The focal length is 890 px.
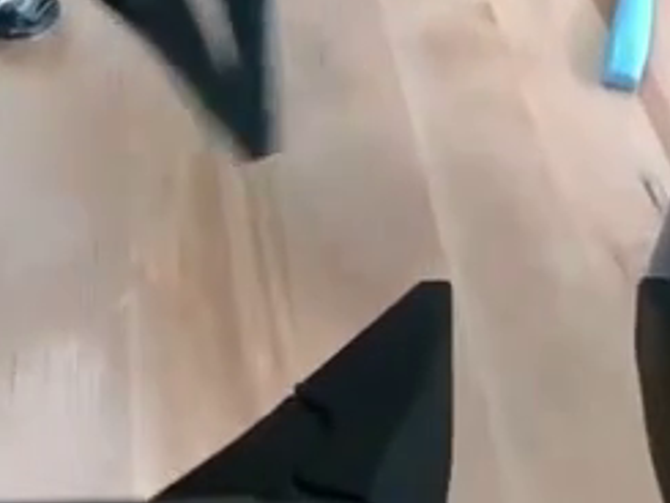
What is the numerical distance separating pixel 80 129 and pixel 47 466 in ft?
0.355

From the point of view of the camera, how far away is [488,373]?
251 mm

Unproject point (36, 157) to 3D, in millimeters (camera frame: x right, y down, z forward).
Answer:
(-89, -29, 284)

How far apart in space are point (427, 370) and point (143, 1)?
134 mm

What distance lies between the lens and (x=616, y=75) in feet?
1.026

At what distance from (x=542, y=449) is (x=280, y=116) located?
137mm

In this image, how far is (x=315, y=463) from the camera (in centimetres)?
6.5

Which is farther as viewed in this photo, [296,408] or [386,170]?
[386,170]

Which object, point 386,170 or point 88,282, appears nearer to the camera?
point 88,282

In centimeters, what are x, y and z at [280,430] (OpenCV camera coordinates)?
(-0.4, 1.3, 7.0)

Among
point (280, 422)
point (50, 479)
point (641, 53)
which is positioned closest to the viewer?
point (280, 422)

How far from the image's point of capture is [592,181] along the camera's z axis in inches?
11.45

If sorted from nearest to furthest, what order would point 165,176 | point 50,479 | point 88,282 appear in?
point 50,479 < point 88,282 < point 165,176

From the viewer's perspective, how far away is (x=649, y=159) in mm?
298

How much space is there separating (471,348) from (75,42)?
0.560 feet

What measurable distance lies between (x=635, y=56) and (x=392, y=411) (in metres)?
0.280

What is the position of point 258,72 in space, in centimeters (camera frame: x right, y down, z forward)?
(-1.6, -3.8, 19.2)

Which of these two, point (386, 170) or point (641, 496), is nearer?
point (641, 496)

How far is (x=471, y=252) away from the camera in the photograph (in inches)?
10.76

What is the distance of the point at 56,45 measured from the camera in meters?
0.311

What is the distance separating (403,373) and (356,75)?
244 millimetres

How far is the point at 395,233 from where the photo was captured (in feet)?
0.904

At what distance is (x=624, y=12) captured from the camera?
0.327 metres
